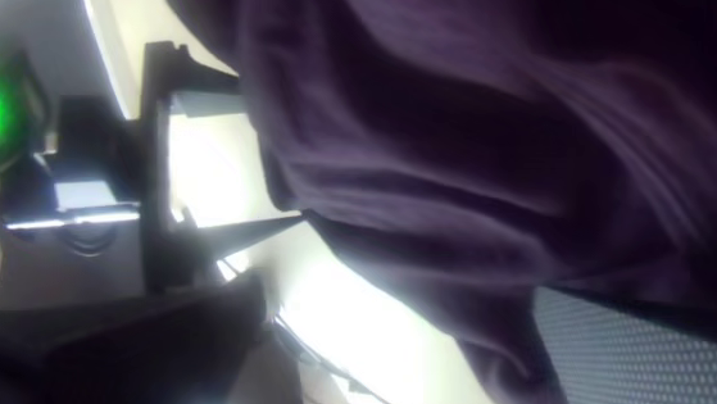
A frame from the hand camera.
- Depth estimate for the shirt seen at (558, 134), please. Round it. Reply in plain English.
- In camera coordinates, the shirt seen at (558, 134) has a depth of 12 cm.
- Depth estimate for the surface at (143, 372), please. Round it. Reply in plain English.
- In camera coordinates, the surface at (143, 372) has a depth of 6 cm.
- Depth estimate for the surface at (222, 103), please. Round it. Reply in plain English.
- In camera coordinates, the surface at (222, 103) has a depth of 29 cm.
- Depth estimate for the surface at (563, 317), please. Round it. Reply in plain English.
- In camera coordinates, the surface at (563, 317) has a depth of 8 cm.
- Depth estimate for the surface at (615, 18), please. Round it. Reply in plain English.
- In camera coordinates, the surface at (615, 18) has a depth of 9 cm.
